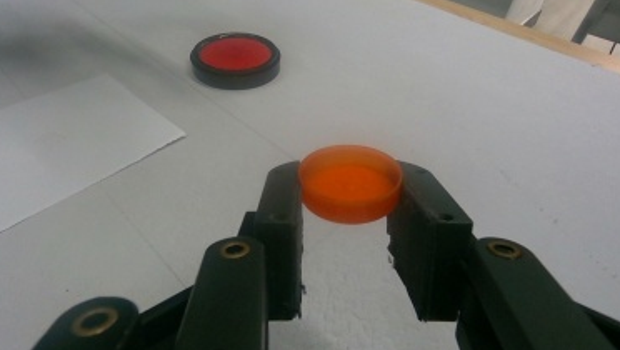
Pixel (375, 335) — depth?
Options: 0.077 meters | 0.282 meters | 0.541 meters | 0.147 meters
0.147 meters

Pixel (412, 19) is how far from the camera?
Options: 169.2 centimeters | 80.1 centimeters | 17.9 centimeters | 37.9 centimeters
37.9 centimeters

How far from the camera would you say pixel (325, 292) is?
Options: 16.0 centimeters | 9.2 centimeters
16.0 centimeters

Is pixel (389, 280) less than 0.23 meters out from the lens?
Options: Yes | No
Yes

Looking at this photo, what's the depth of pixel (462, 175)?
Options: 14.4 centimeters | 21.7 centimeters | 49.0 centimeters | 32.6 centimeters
21.7 centimeters

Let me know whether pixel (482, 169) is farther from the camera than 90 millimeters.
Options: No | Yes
Yes

